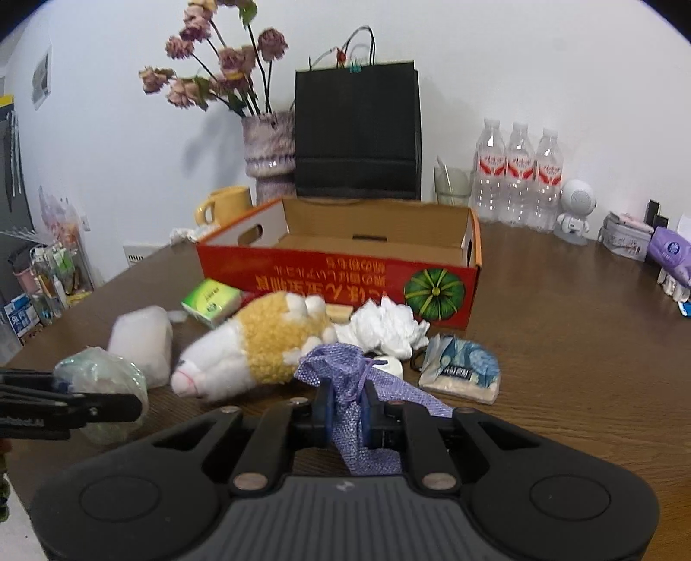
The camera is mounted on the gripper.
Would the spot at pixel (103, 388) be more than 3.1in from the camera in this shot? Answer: Yes.
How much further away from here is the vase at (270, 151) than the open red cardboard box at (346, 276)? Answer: Depth difference is 11.8in.
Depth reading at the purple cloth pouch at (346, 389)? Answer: Looks like 5.0in.
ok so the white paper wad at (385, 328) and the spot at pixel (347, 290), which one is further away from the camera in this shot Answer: The spot at pixel (347, 290) sits farther back.
